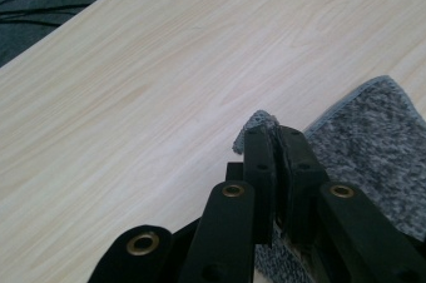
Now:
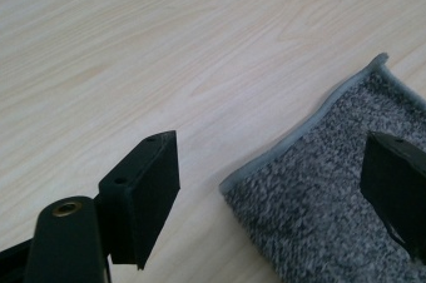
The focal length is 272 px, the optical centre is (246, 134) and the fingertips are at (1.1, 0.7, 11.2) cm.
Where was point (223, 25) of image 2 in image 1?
[243, 38]
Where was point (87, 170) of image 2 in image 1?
[144, 174]
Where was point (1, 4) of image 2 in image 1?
[60, 42]
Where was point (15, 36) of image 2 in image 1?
[74, 69]
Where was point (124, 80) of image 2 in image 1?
[164, 97]
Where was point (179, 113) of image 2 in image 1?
[213, 121]
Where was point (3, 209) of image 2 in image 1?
[85, 210]
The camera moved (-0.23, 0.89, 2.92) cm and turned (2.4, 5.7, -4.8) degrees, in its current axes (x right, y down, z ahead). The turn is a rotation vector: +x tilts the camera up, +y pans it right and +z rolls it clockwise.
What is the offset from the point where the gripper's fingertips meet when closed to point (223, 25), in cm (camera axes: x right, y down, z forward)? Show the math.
Match in image 1: (243, 38)
Lens distortion: small
Without the rotation = (243, 38) rotated by (-2.4, -5.7, 4.8) degrees = (224, 49)
Shift in y = 49 − 25 = 24 px
Pixels from centre = 49 − 134 = -85 px
Depth = (focal length × move down − pixels from centre × move ahead) ÷ shift = (272 × 0.89 − (-85) × 2.92) ÷ 24 = (242.08 − (-248.2)) ÷ 24 = 490.28 ÷ 24 = 20.4 cm
Right of the camera = (x − centre x) × depth ÷ focal length = (223 − 246) × 20.4 ÷ 272 = -1.7 cm
Down from the camera = (y − centre y) × depth ÷ focal length = (25 − 134) × 20.4 ÷ 272 = -8.2 cm
From the fingertips = (right, down, depth) − fingertips = (-1.7, -8.2, 20.4) − (1.1, 0.7, 11.2) = (-2.8, -8.9, 9.2) cm
Is that point where the fingertips would close? no
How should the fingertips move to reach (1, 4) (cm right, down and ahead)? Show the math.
Match in image 1: (60, 42)
Lens distortion: small
Without the rotation = (60, 42) rotated by (-2.4, -5.7, 4.8) degrees = (29, 31)
Shift in x = 29 − 1 = 28 px
Pixels from centre = 29 − 246 = -217 px
Depth = (focal length × move right − pixels from centre × move ahead) ÷ shift = (272 × (-0.23) − (-217) × 2.92) ÷ 28 = (-62.56 − (-633.64)) ÷ 28 = 571.08 ÷ 28 = 20.4 cm
Right of the camera ≈ -18.5 cm
Down from the camera ≈ -9.9 cm
From the fingertips = (right, down, depth) − fingertips = (-18.5, -9.9, 20.4) − (1.1, 0.7, 11.2) = (-19.6, -10.6, 9.2) cm
Is that point where the fingertips would close? no
